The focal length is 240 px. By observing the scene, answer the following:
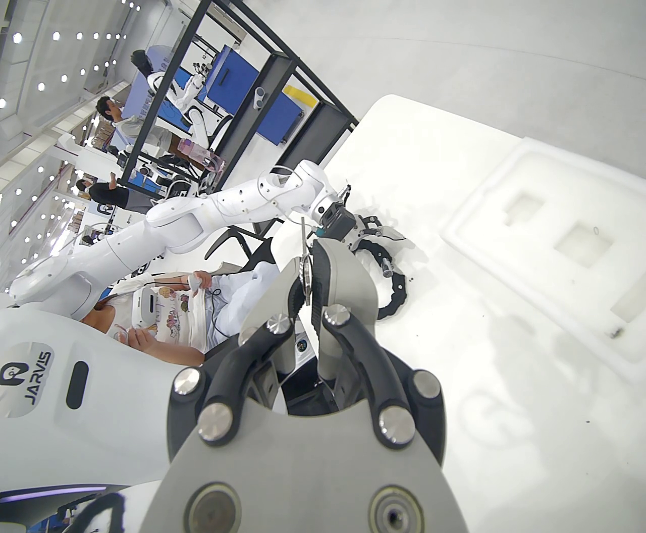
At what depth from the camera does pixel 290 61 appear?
92.3cm

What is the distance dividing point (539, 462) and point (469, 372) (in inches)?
5.28

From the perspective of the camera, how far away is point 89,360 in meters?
0.366

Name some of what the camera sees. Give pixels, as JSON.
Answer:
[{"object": "small metal key", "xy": [304, 237]}]

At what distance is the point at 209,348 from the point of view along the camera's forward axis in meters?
0.949

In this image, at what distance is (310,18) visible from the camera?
10.758ft

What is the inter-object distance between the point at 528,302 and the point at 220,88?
7.776 ft

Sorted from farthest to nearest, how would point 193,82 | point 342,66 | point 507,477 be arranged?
point 193,82
point 342,66
point 507,477

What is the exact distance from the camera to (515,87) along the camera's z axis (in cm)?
112.3

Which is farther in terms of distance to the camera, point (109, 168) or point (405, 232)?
point (109, 168)

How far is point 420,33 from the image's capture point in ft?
5.567

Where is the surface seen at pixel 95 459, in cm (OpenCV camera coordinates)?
(-31.5, 29.3, 30.6)

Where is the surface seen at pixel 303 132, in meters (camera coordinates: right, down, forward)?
(-0.073, -0.711, 1.385)

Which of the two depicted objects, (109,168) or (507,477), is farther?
(109,168)

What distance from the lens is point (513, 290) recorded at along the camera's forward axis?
329 mm

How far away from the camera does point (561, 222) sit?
0.310 m

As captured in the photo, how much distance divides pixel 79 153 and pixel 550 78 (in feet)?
22.619

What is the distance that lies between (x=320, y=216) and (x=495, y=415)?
0.437m
